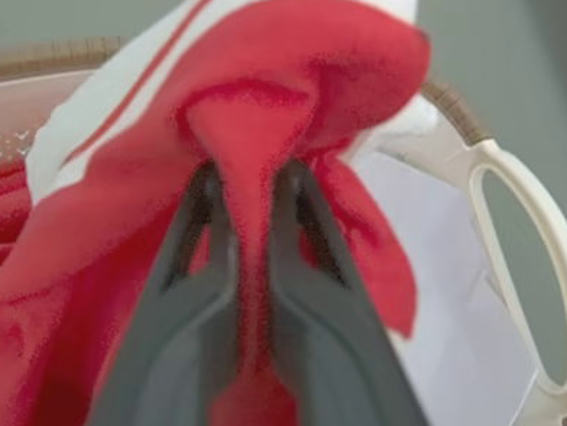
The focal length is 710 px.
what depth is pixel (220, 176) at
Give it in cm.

9.9cm or so.

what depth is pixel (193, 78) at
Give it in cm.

9.5cm or so.

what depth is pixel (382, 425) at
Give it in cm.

6.8cm or so.

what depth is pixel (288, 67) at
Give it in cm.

9.2cm or so.

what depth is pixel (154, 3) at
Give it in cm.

45.6cm or so.

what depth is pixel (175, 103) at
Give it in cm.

9.6cm or so.

